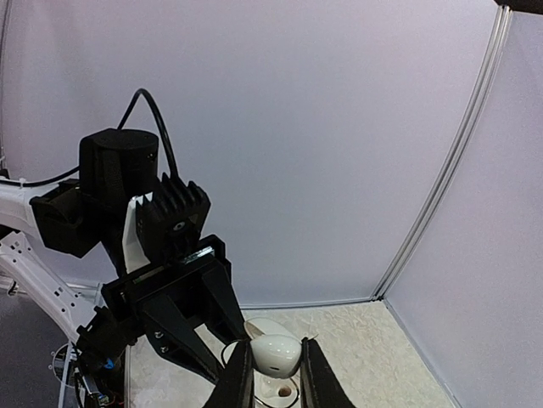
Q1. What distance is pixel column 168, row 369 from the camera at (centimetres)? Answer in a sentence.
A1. Seen from the camera, pixel column 168, row 369 lies at a depth of 46.3 centimetres.

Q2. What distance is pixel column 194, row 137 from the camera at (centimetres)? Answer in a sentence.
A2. Seen from the camera, pixel column 194, row 137 lies at a depth of 48.5 centimetres.

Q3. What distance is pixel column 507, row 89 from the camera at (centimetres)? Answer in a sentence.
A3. Seen from the camera, pixel column 507, row 89 lies at a depth of 51.2 centimetres.

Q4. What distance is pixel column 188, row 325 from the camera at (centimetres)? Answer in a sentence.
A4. Seen from the camera, pixel column 188, row 325 lies at a depth of 16.4 centimetres.

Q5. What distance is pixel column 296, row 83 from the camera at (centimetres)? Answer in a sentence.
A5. Seen from the camera, pixel column 296, row 83 lies at a depth of 48.6 centimetres.

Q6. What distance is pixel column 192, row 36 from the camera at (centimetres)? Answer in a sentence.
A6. Seen from the camera, pixel column 192, row 36 lies at a depth of 39.8 centimetres.

